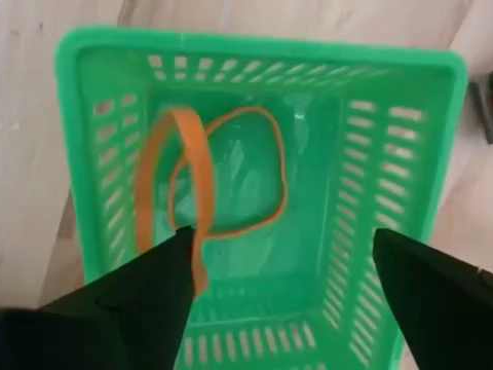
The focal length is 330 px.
Prompt: Determine the lateral and vertical displacement of the end effector required to align it with the green tray near x=257, y=57 in the tool frame.
Response: Slide 1.1 cm left and 5.8 cm up.

